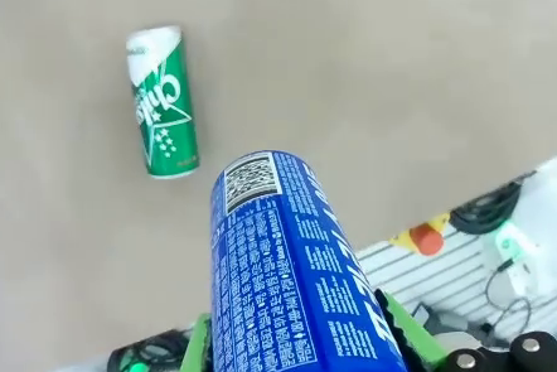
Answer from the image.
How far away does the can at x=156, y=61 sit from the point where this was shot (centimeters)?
about 36.8 cm
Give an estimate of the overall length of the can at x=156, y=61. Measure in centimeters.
about 13.3 cm
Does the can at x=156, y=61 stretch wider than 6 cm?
no
